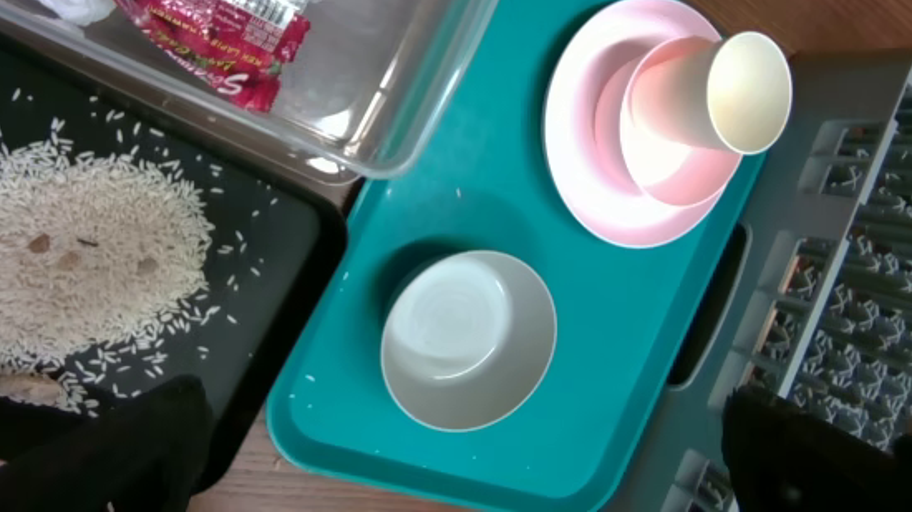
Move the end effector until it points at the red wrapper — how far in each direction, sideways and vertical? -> 12cm left, then 5cm up
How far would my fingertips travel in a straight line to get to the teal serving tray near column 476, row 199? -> 29cm
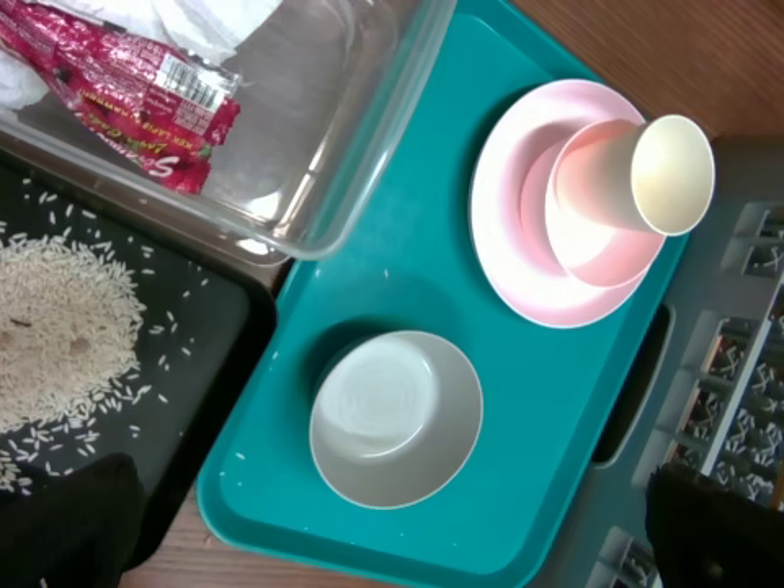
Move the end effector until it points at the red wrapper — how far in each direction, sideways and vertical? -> 12cm left, then 4cm up
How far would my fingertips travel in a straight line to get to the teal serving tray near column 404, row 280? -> 29cm
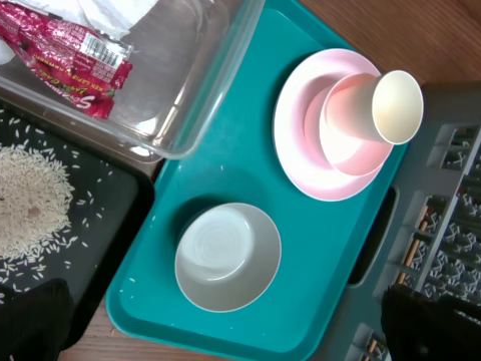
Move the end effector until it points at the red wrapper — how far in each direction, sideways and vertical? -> 12cm left, then 5cm up
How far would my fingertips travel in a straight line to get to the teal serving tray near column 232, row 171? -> 29cm
